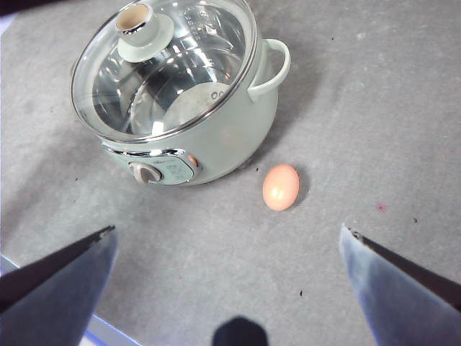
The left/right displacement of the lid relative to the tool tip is 10.0 cm left.
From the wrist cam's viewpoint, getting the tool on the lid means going up.
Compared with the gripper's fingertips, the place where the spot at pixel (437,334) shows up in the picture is lower.
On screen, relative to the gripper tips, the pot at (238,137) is higher.
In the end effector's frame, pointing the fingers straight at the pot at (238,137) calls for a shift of 0.3 cm right and 2.6 cm down.
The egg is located 24.8 cm from the end effector's fingertips.
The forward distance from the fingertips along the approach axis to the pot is 24.9 cm.
